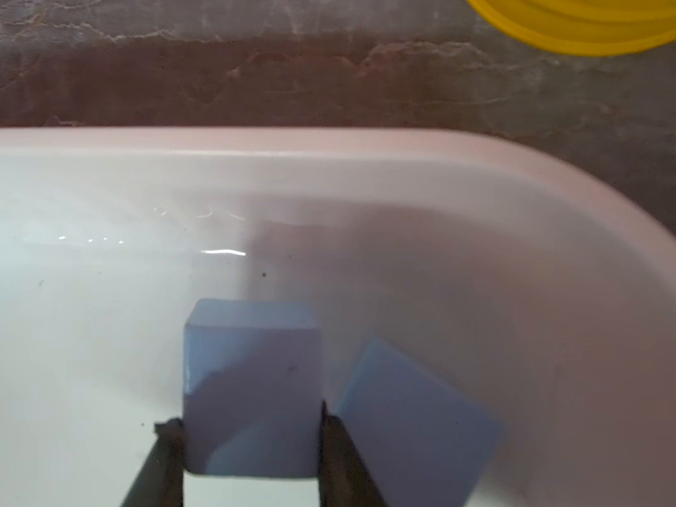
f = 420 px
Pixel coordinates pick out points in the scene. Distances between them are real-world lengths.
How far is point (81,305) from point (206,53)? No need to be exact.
10 cm
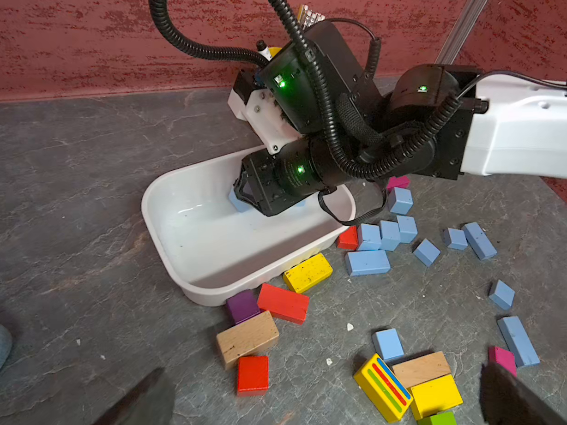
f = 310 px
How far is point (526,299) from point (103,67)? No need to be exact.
76 cm
